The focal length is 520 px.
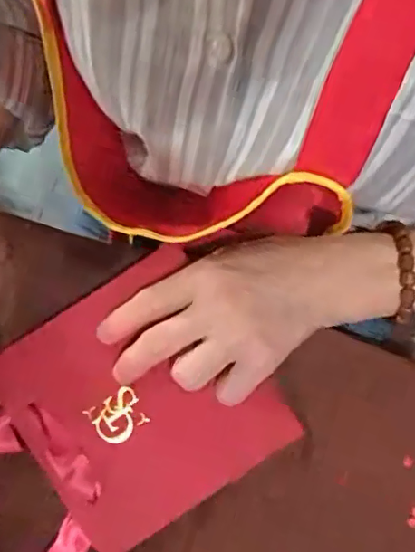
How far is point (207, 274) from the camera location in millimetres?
284

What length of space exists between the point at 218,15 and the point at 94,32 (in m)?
0.05

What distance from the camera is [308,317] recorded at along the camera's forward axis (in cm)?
28.0

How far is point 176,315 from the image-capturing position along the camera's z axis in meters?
0.28

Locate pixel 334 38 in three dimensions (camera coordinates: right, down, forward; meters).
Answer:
(0.044, -0.080, 0.188)

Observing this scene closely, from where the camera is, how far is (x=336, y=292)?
282 mm

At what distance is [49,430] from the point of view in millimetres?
295

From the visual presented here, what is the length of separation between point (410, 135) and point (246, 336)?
0.12 metres

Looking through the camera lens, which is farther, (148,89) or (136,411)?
(136,411)

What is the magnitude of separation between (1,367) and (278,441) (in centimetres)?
16.8

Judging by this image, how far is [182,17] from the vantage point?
203mm

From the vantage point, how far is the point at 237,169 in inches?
9.46

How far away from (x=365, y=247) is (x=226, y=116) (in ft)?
0.37

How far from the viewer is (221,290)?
0.28 meters

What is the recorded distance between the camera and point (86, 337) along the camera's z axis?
314 millimetres

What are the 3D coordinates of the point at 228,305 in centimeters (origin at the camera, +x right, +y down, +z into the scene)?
(1.1, 1.7, 27.7)

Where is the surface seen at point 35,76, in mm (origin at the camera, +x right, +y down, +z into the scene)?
(-108, -124, 347)

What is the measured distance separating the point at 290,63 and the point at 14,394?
229mm

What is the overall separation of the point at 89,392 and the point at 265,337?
11.2 cm

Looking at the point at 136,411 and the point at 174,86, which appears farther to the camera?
the point at 136,411
